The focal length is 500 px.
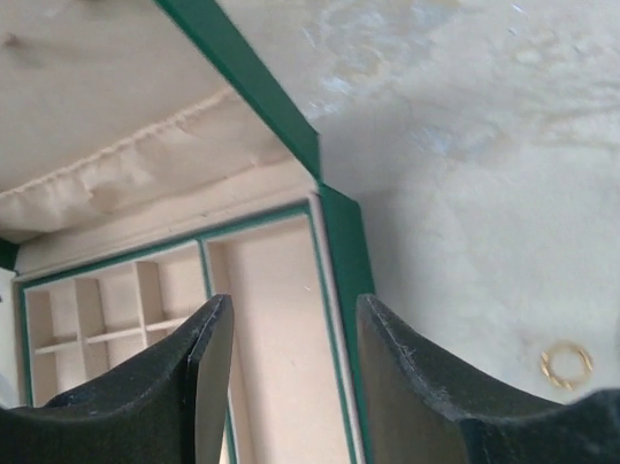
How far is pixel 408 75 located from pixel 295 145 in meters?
0.104

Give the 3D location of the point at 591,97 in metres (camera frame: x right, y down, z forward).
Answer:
(0.142, -0.068, 0.256)

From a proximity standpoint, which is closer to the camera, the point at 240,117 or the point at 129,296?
the point at 240,117

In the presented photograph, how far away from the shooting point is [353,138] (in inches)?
12.01

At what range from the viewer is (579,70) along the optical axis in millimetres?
260

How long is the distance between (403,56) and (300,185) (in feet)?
0.368

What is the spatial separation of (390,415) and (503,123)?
8.59 inches

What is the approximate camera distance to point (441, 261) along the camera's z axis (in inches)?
10.81

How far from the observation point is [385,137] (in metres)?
0.297

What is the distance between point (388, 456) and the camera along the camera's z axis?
0.097 metres

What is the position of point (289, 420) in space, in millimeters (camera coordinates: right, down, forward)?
(-11, 98, 256)

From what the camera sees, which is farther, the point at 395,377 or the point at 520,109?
the point at 520,109

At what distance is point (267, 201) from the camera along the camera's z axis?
25.3 cm

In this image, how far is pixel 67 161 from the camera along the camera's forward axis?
249 millimetres

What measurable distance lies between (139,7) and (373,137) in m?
0.161

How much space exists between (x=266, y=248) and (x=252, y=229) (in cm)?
1.8

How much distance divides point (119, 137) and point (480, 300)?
19.9 cm

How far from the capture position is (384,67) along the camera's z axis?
11.96 inches

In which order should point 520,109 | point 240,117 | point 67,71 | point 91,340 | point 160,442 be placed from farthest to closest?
point 91,340, point 520,109, point 240,117, point 67,71, point 160,442

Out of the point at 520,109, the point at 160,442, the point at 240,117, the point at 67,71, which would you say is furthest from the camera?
the point at 520,109

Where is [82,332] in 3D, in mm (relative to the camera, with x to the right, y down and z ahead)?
(-140, 62, 300)

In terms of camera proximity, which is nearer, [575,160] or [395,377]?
[395,377]

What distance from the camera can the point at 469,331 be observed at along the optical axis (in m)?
0.264
